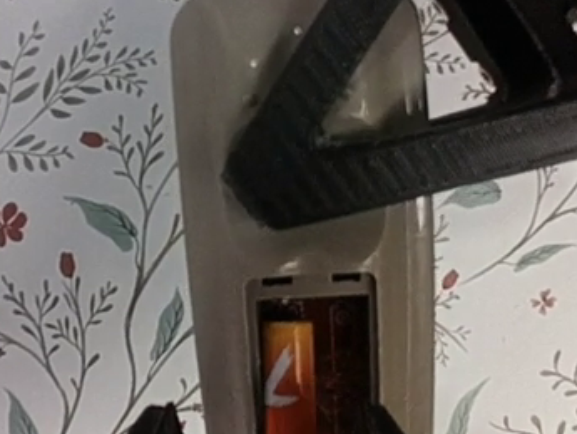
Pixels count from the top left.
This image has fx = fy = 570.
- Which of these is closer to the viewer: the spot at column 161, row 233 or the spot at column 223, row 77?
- The spot at column 223, row 77.
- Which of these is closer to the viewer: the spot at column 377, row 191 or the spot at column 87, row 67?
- The spot at column 377, row 191.
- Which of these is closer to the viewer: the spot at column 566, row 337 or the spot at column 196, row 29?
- The spot at column 196, row 29.
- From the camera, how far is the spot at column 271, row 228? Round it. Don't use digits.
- Ten centimetres.
